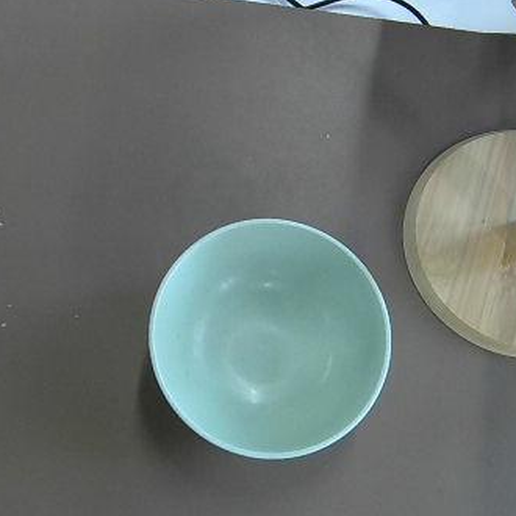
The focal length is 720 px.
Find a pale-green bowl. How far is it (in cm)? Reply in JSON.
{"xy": [269, 338], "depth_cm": 44.8}
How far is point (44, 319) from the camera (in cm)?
46.3
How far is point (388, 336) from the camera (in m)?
0.400
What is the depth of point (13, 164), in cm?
48.9
